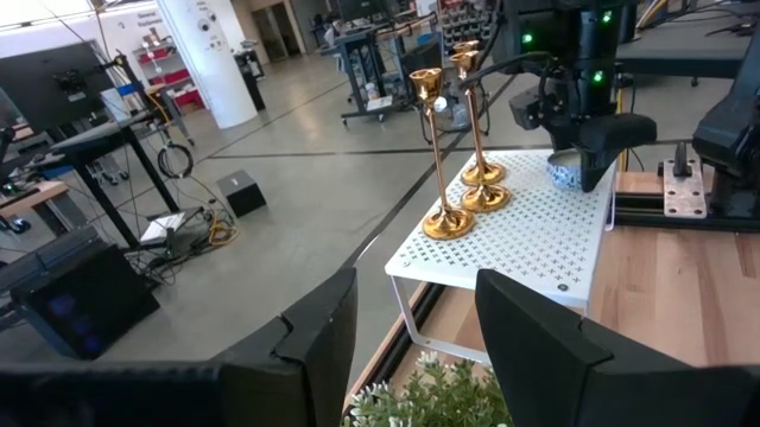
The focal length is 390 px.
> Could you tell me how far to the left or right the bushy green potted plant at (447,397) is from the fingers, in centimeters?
Right: 3.5 centimeters
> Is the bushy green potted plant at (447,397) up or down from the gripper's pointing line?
Down
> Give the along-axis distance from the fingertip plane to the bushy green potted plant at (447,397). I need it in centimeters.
Approximately 11.8 centimeters
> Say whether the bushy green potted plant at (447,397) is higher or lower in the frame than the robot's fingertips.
Lower
